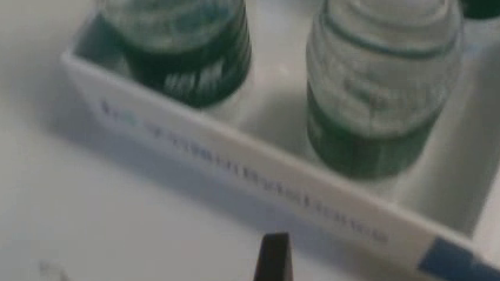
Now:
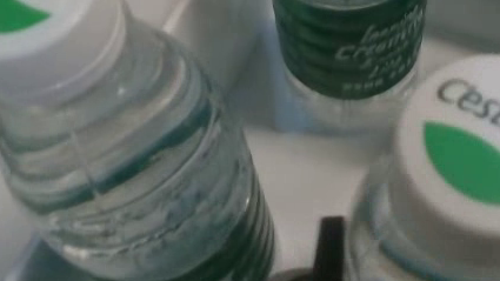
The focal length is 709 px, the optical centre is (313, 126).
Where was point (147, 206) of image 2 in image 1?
out of view
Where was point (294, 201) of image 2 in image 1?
[266, 39]
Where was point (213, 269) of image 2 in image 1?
[210, 51]
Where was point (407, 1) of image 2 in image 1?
out of view
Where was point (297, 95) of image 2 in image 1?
out of view
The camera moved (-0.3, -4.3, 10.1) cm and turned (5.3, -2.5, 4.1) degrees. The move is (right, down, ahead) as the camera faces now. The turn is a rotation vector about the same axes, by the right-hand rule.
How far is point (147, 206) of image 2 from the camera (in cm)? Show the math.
In image 1: out of view, so can't triangulate
Depth ≈ 16.5 cm
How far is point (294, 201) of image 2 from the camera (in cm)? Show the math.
In image 1: (266, 39)
Lens distortion: small
Corrected for the turn = (266, 39) rotated by (-5.3, 2.5, -4.1) degrees = (294, 108)
Disparity in y = 108 − 201 = -93 px
Pixels from centre = 108 − 126 = -18 px
Depth = (focal length × move down − pixels from centre × move ahead) ÷ disparity = (709 × (-4.3) − (-18) × 10.1) ÷ (-93) = (-3048.7 − (-181.8)) ÷ (-93) = -2866.9 ÷ (-93) = 30.8 cm
